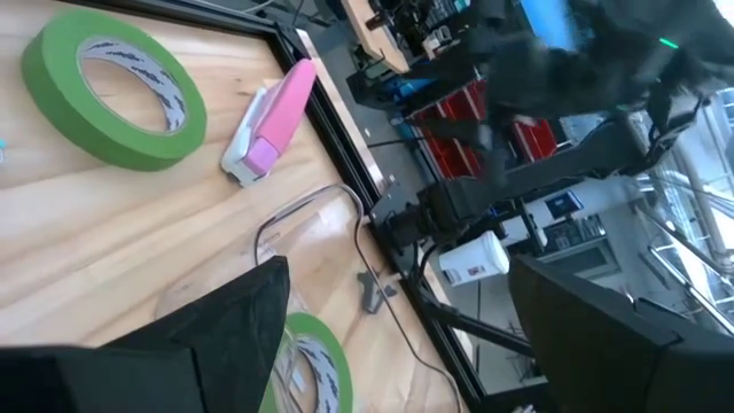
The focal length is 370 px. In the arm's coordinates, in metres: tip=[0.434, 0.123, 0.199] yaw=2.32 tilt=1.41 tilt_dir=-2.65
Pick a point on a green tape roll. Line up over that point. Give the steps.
Green tape roll: pixel (83, 34)
Going straight down, the gripper lands: below the picture
Error right in the picture ≈ -0.134 m
Error up in the picture ≈ 0.204 m
Picture right, in the arm's axes = (cos(yaw), sin(yaw)) = (cos(2.32), sin(2.32)) = (-0.681, 0.732)
Picture up, in the arm's axes = (-sin(yaw), cos(yaw)) = (-0.732, -0.681)
Move = error right · picture right + error up · picture up = -0.134 · (-0.681, 0.732) + 0.204 · (-0.732, -0.681) = (-0.058, -0.237) m
New position = tip + move = (0.434, 0.123) + (-0.058, -0.237) = (0.376, -0.114) m
Distance to move = √((-0.058)² + (-0.237)²) = 0.244 m
Lined up before moving (within 0.02 m)? 0.244 ≥ 0.02, so no
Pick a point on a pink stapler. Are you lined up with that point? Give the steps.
Pink stapler: pixel (264, 135)
Going straight down, the gripper lands: below the picture
Error right in the picture ≈ 0.006 m
Error up in the picture ≈ 0.256 m
Picture right, in the arm's axes = (cos(yaw), sin(yaw)) = (cos(2.32), sin(2.32)) = (-0.681, 0.732)
Picture up, in the arm's axes = (-sin(yaw), cos(yaw)) = (-0.732, -0.681)
Move = error right · picture right + error up · picture up = 0.006 · (-0.681, 0.732) + 0.256 · (-0.732, -0.681) = (-0.191, -0.170) m
New position = tip + move = (0.434, 0.123) + (-0.191, -0.170) = (0.243, -0.047) m
Distance to move = √((-0.191)² + (-0.170)²) = 0.256 m
Lined up (within 0.02 m)? 0.256 ≥ 0.02, so no
